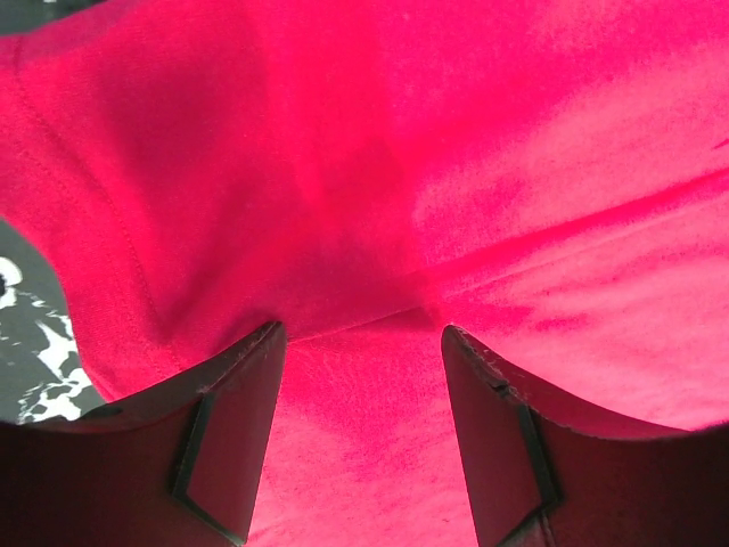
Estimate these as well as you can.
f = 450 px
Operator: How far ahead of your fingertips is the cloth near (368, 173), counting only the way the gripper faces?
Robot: 0.026 meters
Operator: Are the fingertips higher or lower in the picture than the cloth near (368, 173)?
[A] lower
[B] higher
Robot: [A]
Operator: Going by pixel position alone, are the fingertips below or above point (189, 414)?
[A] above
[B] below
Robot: [A]
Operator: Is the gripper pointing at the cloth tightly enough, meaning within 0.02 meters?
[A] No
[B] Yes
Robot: [A]
